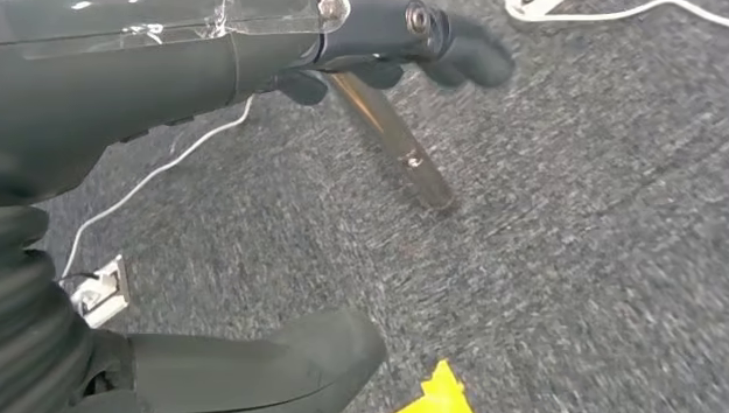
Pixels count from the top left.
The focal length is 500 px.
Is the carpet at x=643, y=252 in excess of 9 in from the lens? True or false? true
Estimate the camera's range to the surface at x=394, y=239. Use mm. 521 mm or so.
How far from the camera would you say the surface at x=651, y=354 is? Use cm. Looks like 39.3 cm.
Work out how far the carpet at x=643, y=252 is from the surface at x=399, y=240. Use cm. approx 22.6 cm
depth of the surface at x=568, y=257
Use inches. Maybe 17.7 in.
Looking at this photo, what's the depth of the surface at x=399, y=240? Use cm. Close to 51.8 cm.
